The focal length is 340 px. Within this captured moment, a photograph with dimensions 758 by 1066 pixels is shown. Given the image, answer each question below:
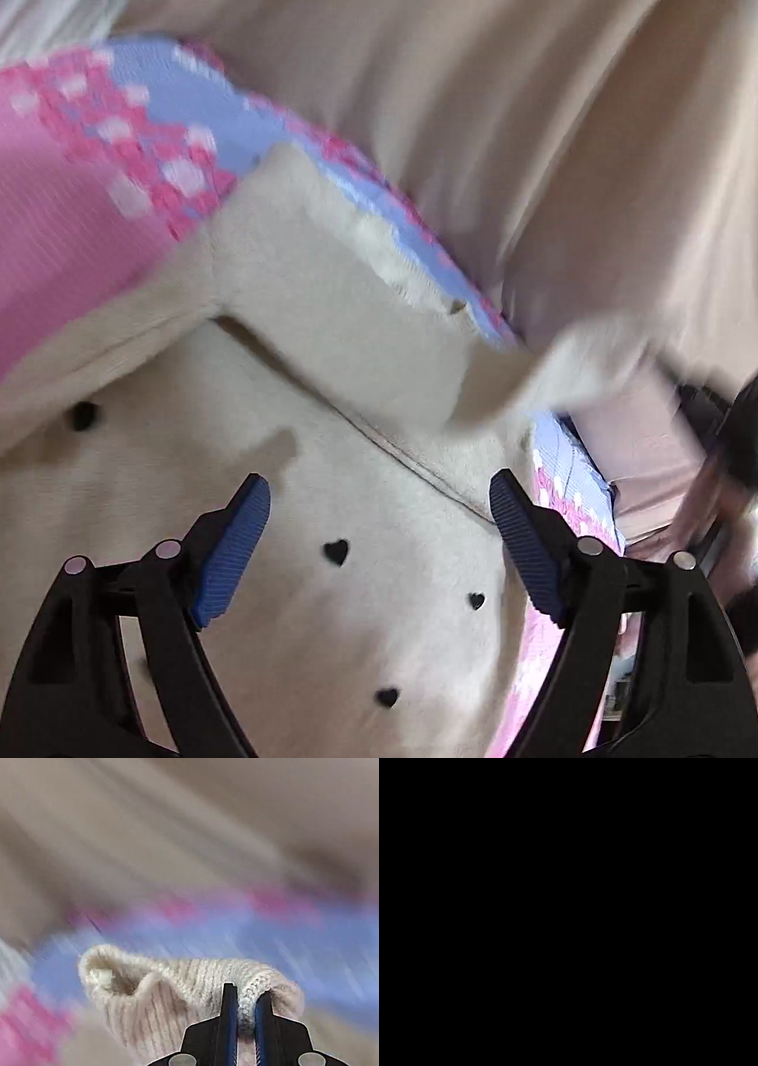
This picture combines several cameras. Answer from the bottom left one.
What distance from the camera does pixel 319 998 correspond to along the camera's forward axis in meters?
0.317

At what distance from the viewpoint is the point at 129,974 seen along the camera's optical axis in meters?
0.162

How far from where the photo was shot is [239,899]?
0.454 metres

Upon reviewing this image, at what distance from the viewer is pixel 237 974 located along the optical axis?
0.421 ft

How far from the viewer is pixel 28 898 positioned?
62.0 cm

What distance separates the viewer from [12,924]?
0.648m

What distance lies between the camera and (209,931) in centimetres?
45.7

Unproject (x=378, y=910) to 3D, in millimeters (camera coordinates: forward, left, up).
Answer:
(341, -209, 1)

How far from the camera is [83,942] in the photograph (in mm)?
580

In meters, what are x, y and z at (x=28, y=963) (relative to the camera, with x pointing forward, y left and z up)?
(0.630, 0.324, -0.101)

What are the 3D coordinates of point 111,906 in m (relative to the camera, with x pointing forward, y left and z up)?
(0.552, 0.128, 0.009)

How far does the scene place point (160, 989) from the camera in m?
0.147

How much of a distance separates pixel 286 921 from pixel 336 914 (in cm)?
6.2

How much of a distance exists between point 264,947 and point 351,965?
0.106 meters

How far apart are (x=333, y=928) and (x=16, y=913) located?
584mm
